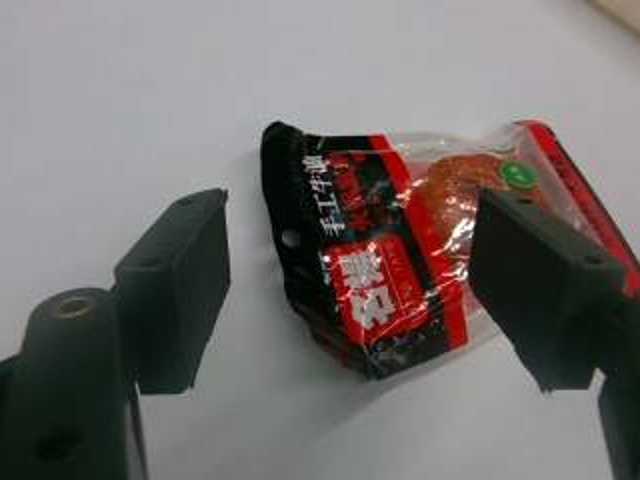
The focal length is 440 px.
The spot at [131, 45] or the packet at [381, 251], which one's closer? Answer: The packet at [381, 251]
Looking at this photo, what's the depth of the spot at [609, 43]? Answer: Roughly 29.3 centimeters
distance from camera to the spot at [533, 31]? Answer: Roughly 29.2 centimeters
